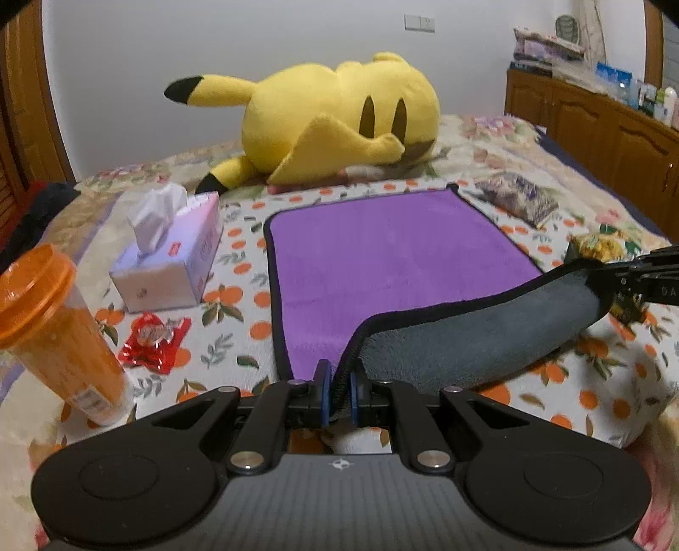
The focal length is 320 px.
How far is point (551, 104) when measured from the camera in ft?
3.790

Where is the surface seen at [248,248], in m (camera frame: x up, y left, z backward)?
(0.055, 0.114, -0.370)

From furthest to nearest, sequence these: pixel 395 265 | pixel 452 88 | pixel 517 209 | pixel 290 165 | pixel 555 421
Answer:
pixel 452 88 > pixel 290 165 > pixel 517 209 > pixel 395 265 > pixel 555 421

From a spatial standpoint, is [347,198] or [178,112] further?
[178,112]

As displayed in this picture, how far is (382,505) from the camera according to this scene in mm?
47

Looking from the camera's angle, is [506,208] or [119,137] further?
[119,137]

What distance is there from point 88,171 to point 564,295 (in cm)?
204.1

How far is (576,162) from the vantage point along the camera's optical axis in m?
0.707

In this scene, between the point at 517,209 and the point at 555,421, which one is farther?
the point at 517,209

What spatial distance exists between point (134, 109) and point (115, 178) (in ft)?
3.070

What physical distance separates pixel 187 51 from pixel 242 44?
276mm

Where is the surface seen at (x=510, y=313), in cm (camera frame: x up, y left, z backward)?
(-1.4, -11.7, -19.8)

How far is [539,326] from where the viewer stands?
20.3 centimetres

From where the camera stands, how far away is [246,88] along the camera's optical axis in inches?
18.00

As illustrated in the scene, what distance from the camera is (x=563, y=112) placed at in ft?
3.598

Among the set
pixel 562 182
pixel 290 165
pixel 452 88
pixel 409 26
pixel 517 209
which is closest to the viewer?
pixel 517 209

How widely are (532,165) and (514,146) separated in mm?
154

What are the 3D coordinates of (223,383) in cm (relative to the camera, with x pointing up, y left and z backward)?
(-7.0, 9.4, -22.8)

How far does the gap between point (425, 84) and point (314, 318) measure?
0.513 m

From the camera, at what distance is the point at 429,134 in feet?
1.765

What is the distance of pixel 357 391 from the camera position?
108 mm

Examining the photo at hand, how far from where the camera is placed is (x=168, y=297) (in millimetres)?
279

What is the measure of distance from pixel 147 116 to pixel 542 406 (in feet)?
5.923
